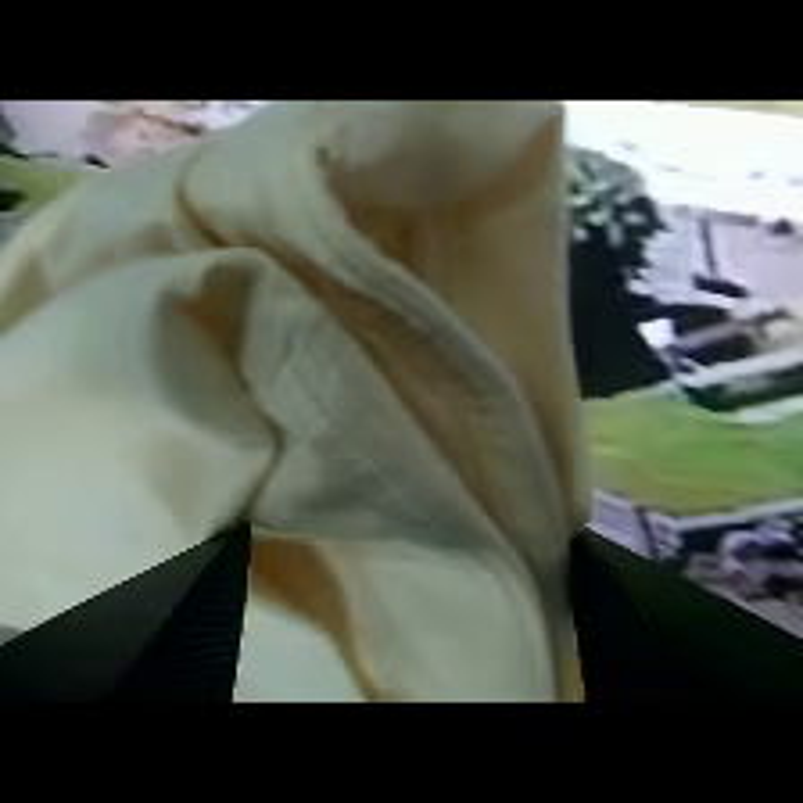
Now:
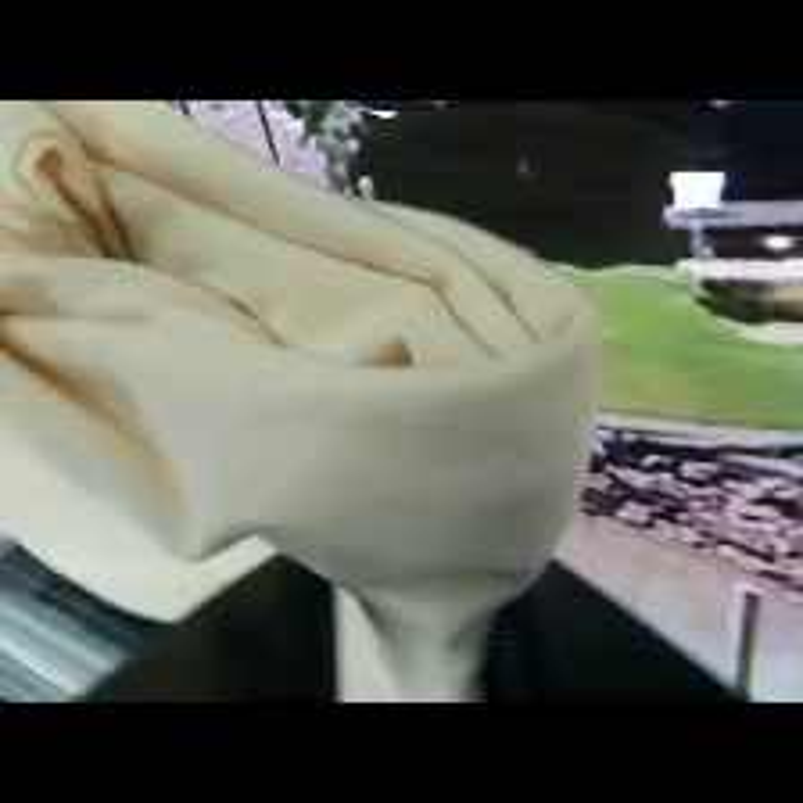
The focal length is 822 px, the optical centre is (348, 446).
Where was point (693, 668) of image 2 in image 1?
on the gripper
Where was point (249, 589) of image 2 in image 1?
on the gripper
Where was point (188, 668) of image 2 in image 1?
on the gripper
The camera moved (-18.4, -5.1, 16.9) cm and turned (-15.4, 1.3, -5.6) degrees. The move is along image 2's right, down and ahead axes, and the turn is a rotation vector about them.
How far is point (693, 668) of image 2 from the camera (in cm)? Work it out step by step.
In image 1: it moves with the camera, so can't triangulate
Estimated depth ≈ 11.2 cm
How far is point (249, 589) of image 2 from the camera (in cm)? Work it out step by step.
In image 1: it moves with the camera, so can't triangulate
Estimated depth ≈ 13.9 cm
